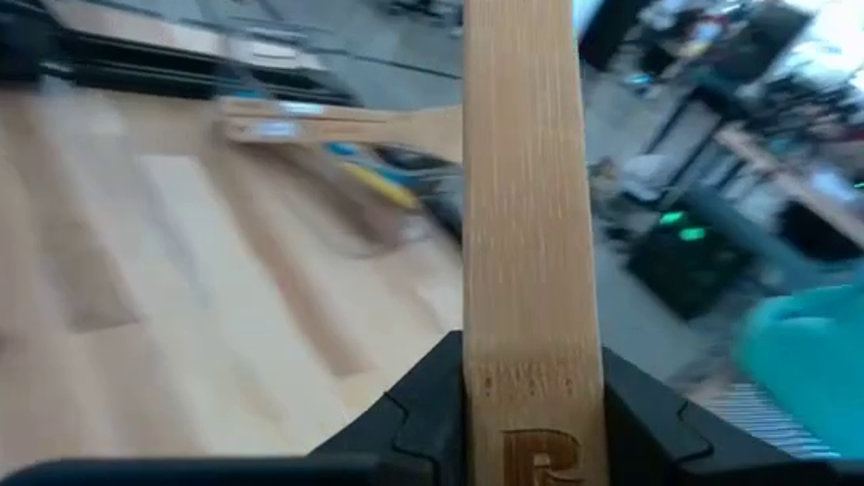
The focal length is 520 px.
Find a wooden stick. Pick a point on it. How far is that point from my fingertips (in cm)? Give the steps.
Where the fingertips would meet: at (521, 354), depth: about 10.9 cm
Wooden stick: at (532, 357), depth: about 8.1 cm
Ahead = object depth - fingertip depth = 8.1 - 10.9 = -2.8 cm
Right of the fingertips: about -0.1 cm
Down from the fingertips: about -0.4 cm
Total distance = sqrt(ahead^2 + right^2 + down^2) = sqrt((-2.8)^2 + (-0.1)^2 + (-0.4)^2) = 2.8 cm
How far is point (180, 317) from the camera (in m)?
0.349
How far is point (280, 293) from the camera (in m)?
0.409
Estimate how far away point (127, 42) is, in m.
0.544
